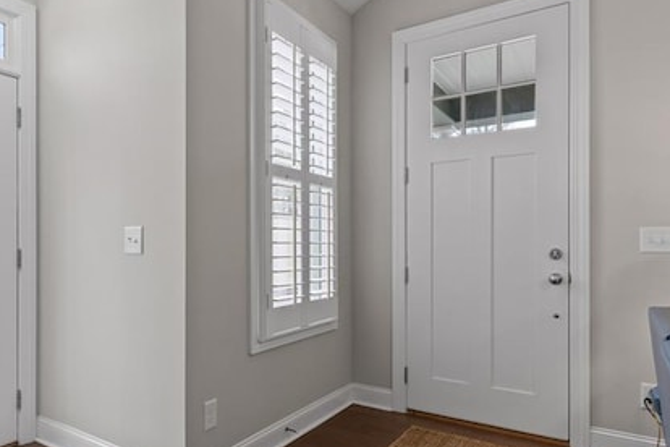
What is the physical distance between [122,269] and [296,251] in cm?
95

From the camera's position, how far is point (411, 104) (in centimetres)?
327

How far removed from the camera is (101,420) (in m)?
2.27

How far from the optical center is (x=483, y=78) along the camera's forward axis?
10.2ft

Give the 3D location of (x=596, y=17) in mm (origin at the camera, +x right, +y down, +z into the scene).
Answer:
(1350, -1078, 2838)

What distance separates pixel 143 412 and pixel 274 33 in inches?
78.9

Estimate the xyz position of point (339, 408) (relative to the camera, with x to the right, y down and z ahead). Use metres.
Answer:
(0.02, 1.23, 3.22)

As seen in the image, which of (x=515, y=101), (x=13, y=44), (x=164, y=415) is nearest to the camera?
(x=164, y=415)

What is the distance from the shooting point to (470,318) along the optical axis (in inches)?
121

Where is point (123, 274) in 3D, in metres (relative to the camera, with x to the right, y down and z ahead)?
(-1.02, 0.25, 2.22)

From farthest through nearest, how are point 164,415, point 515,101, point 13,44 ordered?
point 515,101
point 13,44
point 164,415

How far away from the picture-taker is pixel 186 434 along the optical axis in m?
1.98

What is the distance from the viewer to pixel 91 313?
2.34 meters

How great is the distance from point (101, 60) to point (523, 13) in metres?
2.34

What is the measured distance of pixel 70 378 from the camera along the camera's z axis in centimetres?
241

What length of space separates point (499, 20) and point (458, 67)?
319 millimetres

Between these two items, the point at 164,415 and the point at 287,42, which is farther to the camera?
the point at 287,42

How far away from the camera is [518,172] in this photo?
2972mm

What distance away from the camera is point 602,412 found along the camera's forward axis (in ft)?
9.00

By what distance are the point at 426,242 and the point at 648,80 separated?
1.38m

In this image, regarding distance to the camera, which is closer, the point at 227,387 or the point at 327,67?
the point at 227,387

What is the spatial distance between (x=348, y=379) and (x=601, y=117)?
84.9 inches

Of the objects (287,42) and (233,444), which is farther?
(287,42)
